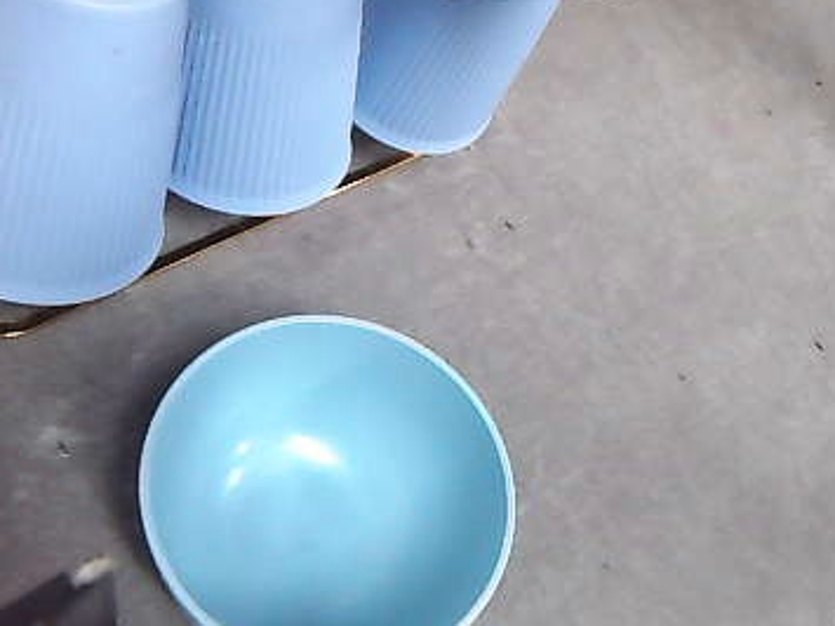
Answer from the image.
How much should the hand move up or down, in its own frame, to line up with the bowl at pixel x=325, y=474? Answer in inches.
For the arm to point straight at the bowl at pixel x=325, y=474, its up/down shift in gripper coordinates is 4.4 inches down.
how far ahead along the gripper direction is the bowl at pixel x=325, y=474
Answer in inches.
For the fingertips to be even with the bowl at pixel x=325, y=474, the arm must advance 9.3 inches.
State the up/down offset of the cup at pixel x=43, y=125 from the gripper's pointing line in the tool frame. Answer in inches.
Aligning the fingers with the cup at pixel x=43, y=125, as seen in the wrist camera, takes a vertical move of 0.8 inches up.
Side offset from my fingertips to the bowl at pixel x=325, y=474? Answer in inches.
The arm's lateral step to align the jaws with the bowl at pixel x=325, y=474 is 2.3 inches to the left.
